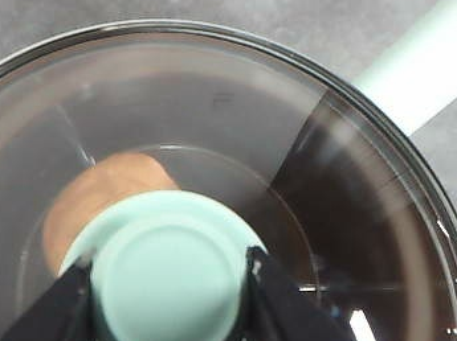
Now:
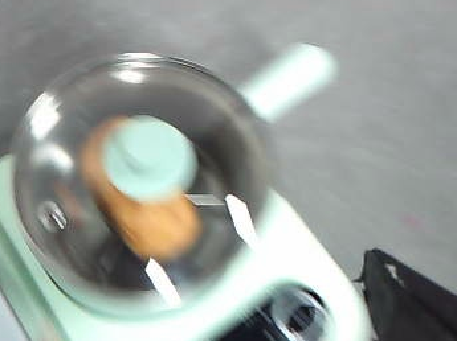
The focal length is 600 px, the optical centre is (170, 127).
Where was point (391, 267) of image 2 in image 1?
on the gripper
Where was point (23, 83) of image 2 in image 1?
out of view
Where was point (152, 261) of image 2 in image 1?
out of view
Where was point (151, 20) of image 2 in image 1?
out of view
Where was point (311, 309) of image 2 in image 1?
out of view
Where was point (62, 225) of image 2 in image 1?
out of view
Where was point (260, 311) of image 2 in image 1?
out of view
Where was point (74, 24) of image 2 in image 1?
out of view
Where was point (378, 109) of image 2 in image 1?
out of view
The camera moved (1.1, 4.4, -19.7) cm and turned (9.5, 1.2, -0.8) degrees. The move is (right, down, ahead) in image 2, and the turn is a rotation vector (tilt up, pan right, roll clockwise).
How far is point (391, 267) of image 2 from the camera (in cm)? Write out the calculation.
In image 1: it moves with the camera, so can't triangulate
Depth by eye ≈ 10.9 cm
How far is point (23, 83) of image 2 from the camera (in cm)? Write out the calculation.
In image 1: out of view, so can't triangulate
Depth by eye ≈ 53.5 cm
